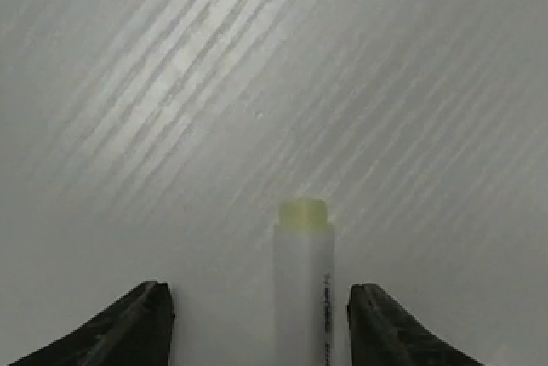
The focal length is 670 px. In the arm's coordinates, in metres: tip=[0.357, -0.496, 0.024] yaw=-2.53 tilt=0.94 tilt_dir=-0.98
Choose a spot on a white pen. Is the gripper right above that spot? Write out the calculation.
White pen: at (302, 234)
Spot straight below the gripper: (256, 294)
Offset right in the picture: about 0.011 m
Offset up in the picture: about 0.013 m
Picture right, in the arm's axes = (cos(yaw), sin(yaw)) = (cos(-2.53), sin(-2.53)) = (-0.819, -0.574)
Picture up, in the arm's axes = (-sin(yaw), cos(yaw)) = (0.574, -0.819)
Move = offset right * picture right + offset up * picture up = 0.011 * (-0.819, -0.574) + 0.013 * (0.574, -0.819) = (-0.002, -0.017) m
Target = tip + move = (0.357, -0.496) + (-0.002, -0.017) = (0.355, -0.513) m
Length of the move = sqrt((-0.002)^2 + (-0.017)^2) = 0.017 m
Lined up (within 0.02 m)? 0.017 < 0.02, so yes
